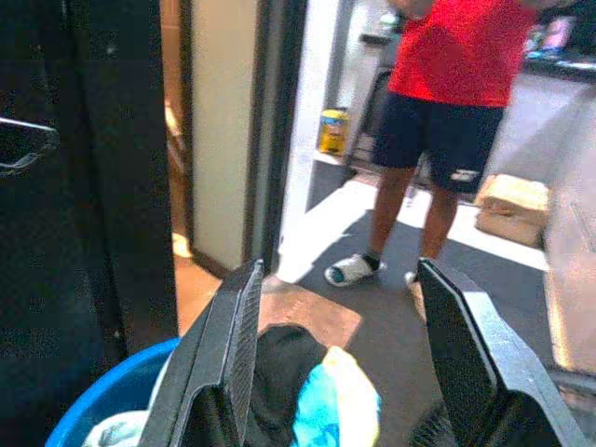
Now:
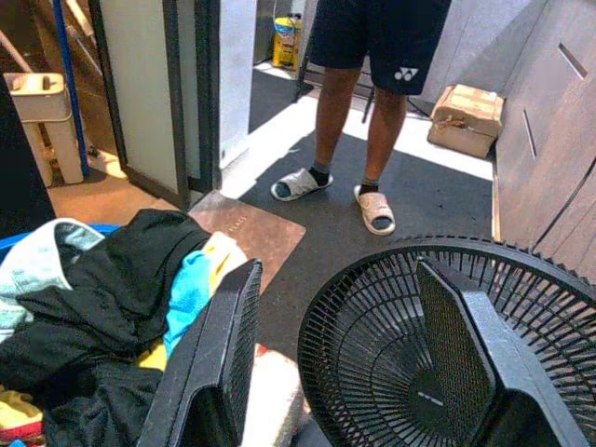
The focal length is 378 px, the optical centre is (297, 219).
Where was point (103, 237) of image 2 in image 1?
hidden
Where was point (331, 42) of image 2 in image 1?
[391, 146]
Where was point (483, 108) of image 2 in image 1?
[528, 198]
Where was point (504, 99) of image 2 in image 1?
[548, 191]
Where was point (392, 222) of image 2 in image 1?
hidden
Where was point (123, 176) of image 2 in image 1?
[187, 256]
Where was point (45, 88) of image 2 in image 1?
hidden
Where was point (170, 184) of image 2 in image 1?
[234, 268]
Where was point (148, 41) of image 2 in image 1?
[231, 144]
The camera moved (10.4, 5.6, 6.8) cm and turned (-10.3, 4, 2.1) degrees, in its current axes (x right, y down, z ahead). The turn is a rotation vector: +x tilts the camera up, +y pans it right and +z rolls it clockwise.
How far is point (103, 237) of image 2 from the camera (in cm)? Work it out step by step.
Match in image 1: hidden, so can't triangulate
Depth by eye ≈ 41.5 cm
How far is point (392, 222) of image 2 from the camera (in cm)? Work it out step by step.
Match in image 1: hidden, so can't triangulate
Depth by eye ≈ 128.8 cm
